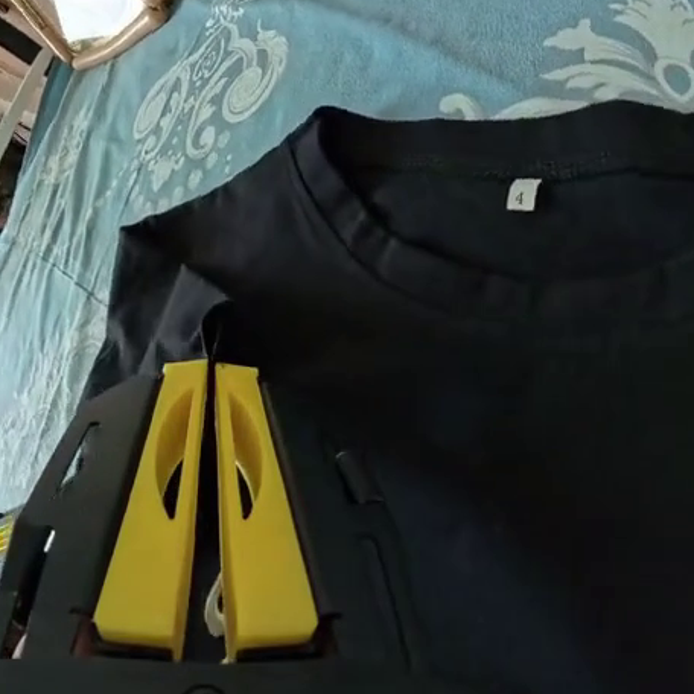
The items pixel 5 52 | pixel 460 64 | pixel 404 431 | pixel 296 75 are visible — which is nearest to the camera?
pixel 404 431

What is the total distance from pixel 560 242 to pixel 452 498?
0.10m

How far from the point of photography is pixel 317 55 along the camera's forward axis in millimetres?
266

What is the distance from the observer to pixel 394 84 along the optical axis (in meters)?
0.22

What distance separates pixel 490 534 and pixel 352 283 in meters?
0.12

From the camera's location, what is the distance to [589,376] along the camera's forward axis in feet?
0.48

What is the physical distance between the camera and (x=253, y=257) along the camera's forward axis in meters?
0.24

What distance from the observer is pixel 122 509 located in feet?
0.21

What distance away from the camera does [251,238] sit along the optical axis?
24.4 cm

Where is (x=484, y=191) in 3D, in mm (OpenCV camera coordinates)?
(63, -67, 183)

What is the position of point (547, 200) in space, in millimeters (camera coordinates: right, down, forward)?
(84, -59, 167)

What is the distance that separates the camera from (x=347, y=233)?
0.694 feet

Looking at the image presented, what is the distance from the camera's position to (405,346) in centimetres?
18.3

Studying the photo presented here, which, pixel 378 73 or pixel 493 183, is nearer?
pixel 493 183

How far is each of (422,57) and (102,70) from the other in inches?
24.25

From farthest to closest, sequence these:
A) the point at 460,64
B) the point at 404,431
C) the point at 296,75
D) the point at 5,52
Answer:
the point at 5,52 > the point at 296,75 > the point at 460,64 > the point at 404,431

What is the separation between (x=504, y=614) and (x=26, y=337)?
1.808 ft

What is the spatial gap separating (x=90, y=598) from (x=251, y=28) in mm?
428

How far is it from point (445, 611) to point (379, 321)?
0.392ft

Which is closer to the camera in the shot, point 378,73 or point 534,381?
point 534,381

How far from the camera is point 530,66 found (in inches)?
7.24

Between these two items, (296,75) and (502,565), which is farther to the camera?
(296,75)

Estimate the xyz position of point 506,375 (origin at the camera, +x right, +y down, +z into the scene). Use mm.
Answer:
(60, 9, 160)
